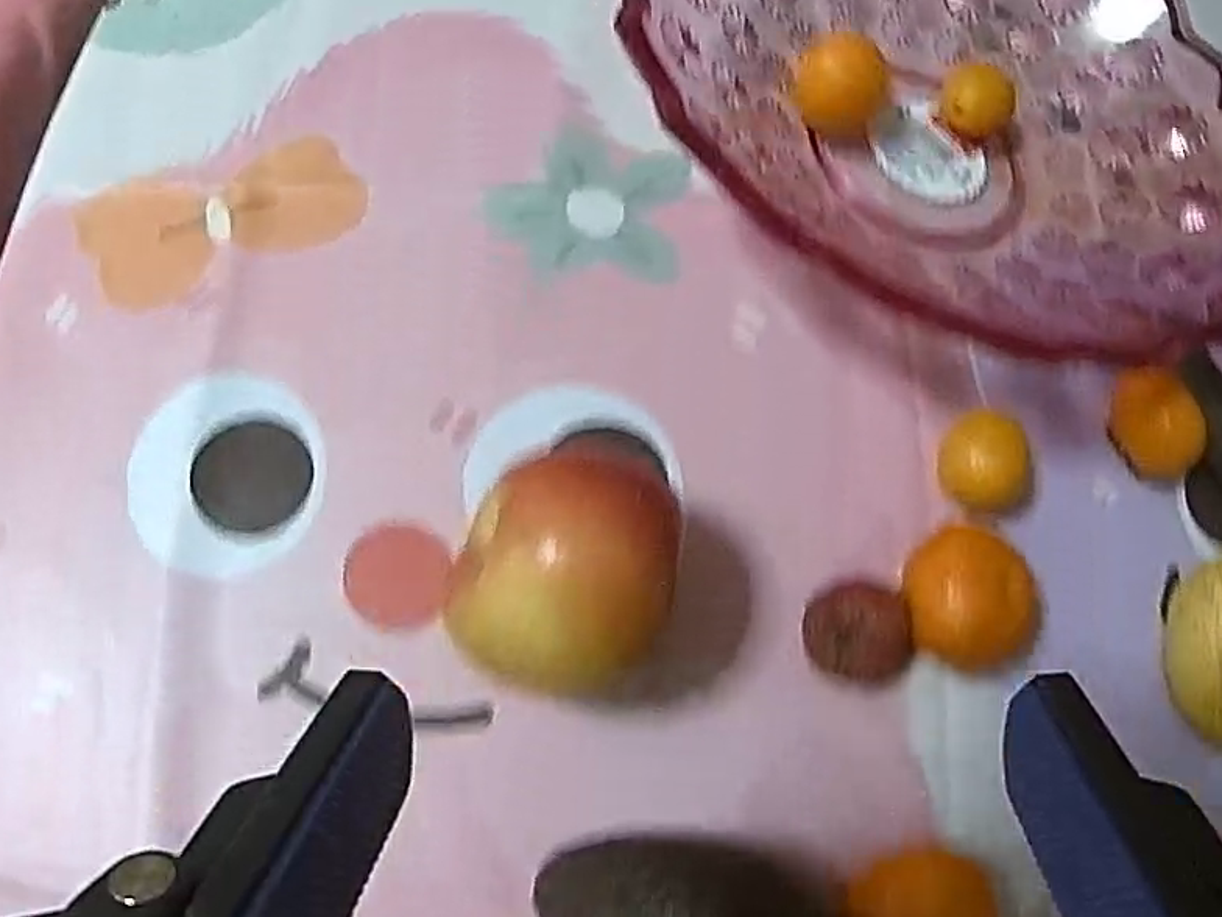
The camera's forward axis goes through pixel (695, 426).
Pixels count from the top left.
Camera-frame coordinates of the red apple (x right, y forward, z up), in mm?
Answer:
(-31, 226, -31)
